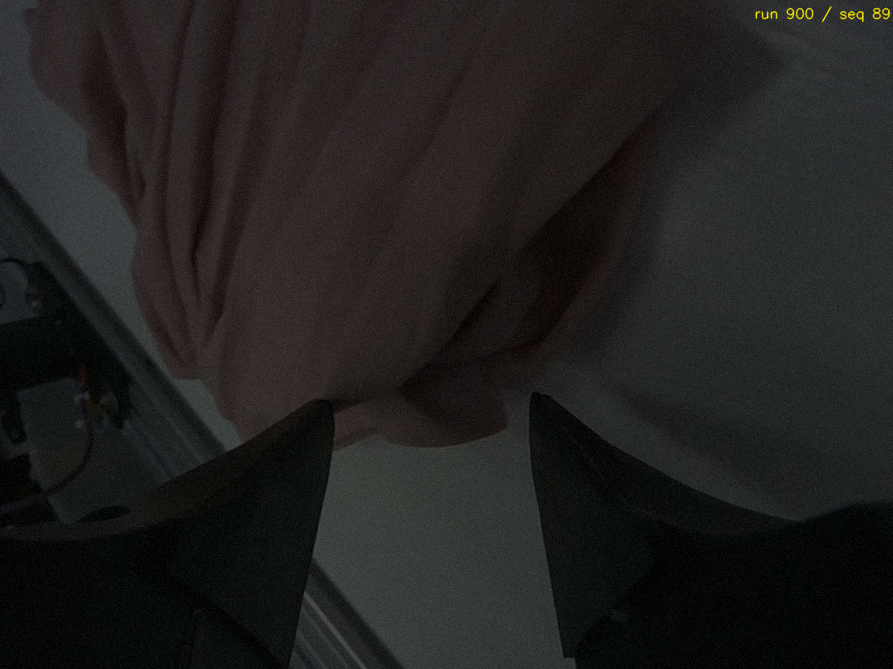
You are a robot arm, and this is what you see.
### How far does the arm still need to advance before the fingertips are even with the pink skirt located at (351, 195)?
0.022 meters

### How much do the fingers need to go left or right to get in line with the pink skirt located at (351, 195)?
0.016 meters left

